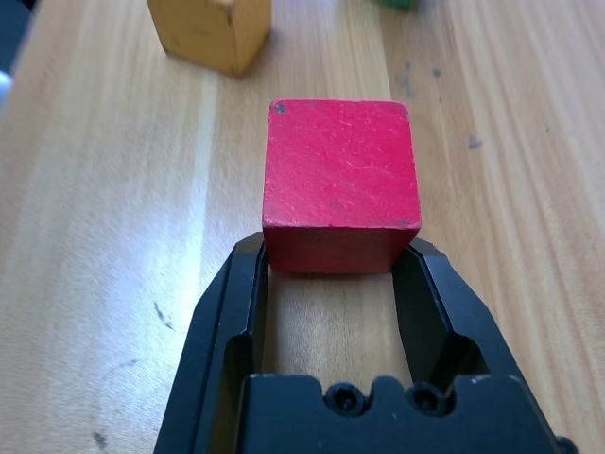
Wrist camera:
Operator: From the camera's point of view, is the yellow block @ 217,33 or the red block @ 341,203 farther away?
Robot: yellow block
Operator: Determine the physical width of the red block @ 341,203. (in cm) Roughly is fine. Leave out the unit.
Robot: 4
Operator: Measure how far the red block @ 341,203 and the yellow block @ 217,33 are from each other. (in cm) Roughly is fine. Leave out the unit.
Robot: 11
